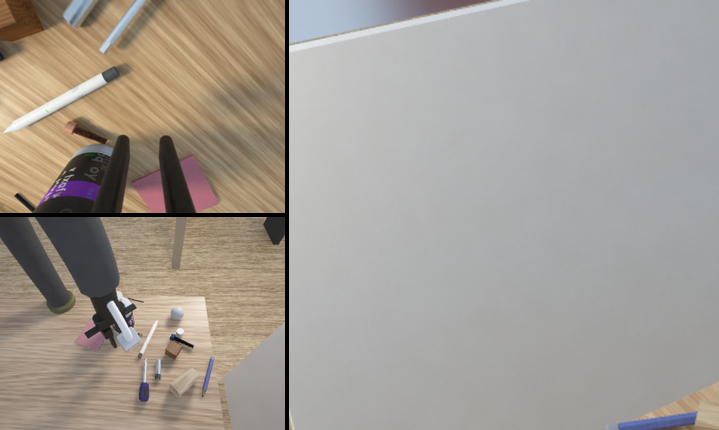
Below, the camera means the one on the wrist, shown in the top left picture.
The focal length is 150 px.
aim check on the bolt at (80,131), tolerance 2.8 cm nope
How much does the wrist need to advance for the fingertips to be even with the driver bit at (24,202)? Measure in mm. around 48 mm
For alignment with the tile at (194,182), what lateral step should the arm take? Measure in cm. 5.8 cm to the right
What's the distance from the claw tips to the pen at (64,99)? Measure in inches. around 3.4 in
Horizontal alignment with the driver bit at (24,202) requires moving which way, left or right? left
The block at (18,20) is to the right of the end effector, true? nope
